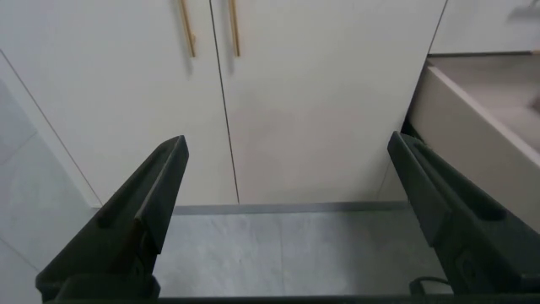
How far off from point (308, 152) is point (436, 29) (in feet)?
1.14

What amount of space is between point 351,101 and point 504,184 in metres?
0.29

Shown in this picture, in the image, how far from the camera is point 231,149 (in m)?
0.65

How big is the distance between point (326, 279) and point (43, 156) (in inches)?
29.34

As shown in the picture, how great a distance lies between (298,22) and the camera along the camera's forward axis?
1.533 ft

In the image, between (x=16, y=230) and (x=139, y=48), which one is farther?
(x=16, y=230)

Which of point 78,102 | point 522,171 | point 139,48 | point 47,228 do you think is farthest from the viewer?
point 47,228

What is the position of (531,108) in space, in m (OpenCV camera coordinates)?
(0.606, -0.106, 0.618)

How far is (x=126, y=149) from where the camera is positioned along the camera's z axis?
63.9cm

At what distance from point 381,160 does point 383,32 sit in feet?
1.03

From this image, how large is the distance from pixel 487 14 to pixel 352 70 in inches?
9.52

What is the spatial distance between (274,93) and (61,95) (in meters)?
0.43

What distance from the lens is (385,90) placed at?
55.7 cm

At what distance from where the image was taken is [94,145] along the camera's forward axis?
0.63 meters

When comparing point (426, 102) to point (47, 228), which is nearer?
point (426, 102)

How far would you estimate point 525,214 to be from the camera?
1.159ft

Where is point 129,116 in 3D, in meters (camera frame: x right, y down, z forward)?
(-0.294, -0.081, 0.582)

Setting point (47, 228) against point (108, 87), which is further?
point (47, 228)

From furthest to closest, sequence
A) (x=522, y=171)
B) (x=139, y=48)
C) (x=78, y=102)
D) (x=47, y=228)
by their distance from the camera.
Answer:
(x=47, y=228), (x=78, y=102), (x=139, y=48), (x=522, y=171)

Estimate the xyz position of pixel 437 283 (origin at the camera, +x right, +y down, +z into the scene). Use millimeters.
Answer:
(440, 332, 696)

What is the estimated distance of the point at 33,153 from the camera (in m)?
0.60

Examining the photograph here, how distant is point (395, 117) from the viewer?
0.60 m

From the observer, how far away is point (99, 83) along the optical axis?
1.743 ft
